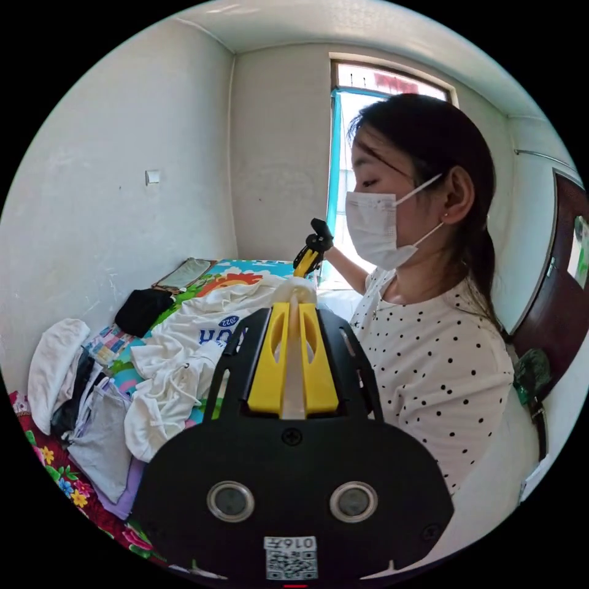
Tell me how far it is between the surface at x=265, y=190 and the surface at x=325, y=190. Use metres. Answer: 0.63
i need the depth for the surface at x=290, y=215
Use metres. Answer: 1.77
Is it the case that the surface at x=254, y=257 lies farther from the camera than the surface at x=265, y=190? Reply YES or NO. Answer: YES
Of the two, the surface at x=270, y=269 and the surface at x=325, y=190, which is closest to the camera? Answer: surface at x=270, y=269
